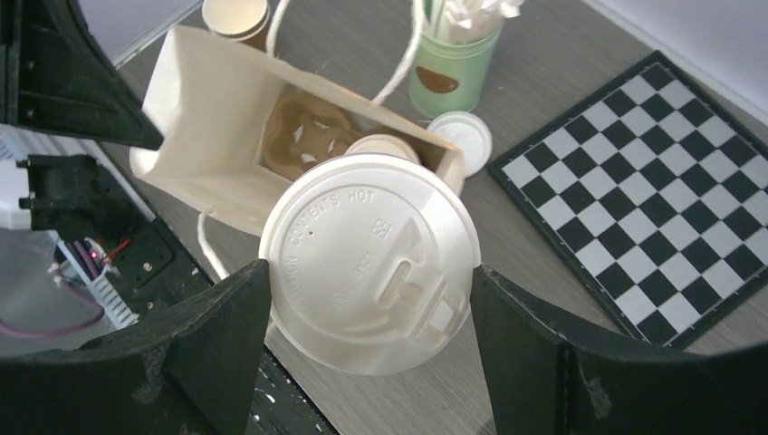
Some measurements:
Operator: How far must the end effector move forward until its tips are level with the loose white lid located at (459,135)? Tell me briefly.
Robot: Close to 357 mm.
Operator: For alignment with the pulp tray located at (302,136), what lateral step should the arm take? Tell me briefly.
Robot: Something like 90 mm to the left.
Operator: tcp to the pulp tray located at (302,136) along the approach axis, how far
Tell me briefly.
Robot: 309 mm or so.
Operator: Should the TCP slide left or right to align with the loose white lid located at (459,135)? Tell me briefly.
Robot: Easy: right.
